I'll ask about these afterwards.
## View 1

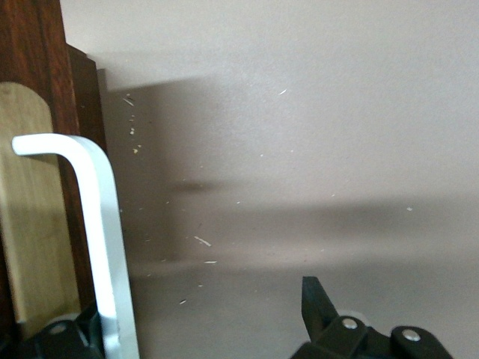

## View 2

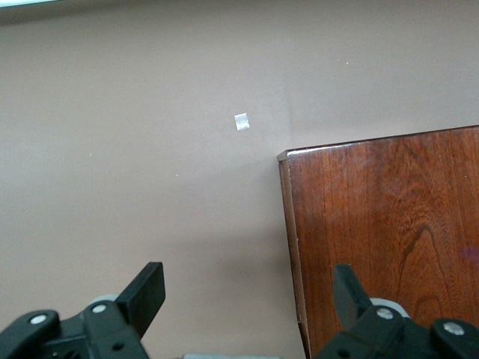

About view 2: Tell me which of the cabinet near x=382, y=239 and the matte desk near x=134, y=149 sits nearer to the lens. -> The cabinet.
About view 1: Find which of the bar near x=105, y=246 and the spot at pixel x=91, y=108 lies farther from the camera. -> The spot at pixel x=91, y=108.
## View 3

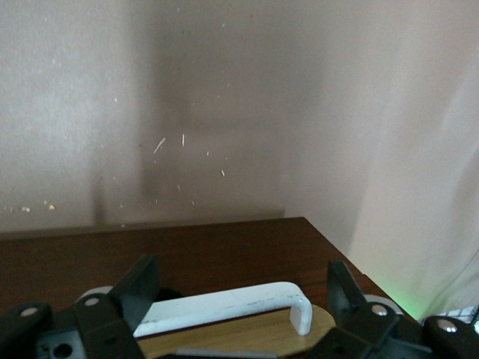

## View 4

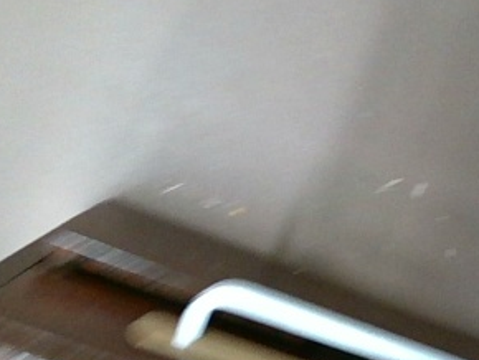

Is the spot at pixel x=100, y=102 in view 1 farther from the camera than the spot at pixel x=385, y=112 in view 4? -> No.
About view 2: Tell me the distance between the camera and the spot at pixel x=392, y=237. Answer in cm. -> 35.6 centimeters.
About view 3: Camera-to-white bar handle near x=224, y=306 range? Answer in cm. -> 15.1 centimeters.
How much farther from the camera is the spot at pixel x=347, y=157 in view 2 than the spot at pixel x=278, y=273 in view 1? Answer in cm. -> 9.1 centimeters.
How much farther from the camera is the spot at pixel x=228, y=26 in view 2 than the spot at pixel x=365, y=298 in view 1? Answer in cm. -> 30.3 centimeters.
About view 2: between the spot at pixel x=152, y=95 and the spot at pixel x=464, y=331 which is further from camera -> The spot at pixel x=152, y=95.
